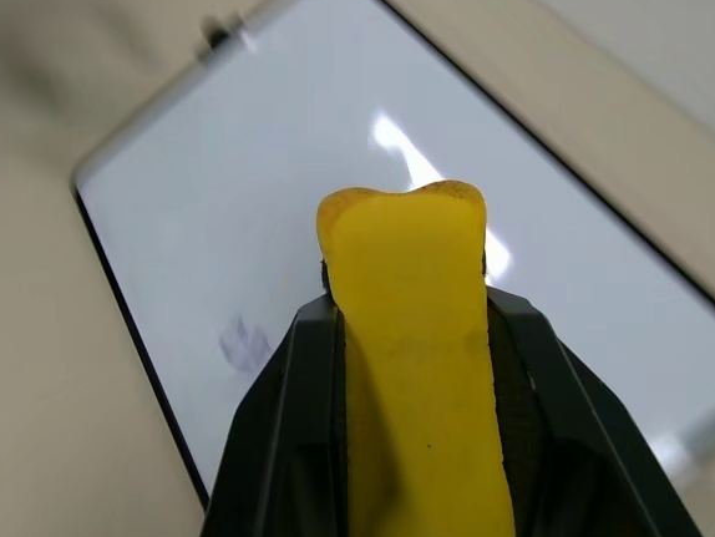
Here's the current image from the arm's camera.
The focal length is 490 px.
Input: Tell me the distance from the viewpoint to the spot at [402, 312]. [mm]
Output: 83mm.
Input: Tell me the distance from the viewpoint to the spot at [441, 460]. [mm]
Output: 77mm.
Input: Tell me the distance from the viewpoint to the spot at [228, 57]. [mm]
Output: 240mm.
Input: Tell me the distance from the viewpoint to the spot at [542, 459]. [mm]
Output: 64mm.
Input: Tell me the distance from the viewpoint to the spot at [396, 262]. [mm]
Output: 87mm.
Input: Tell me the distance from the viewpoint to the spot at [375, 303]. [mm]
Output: 84mm.
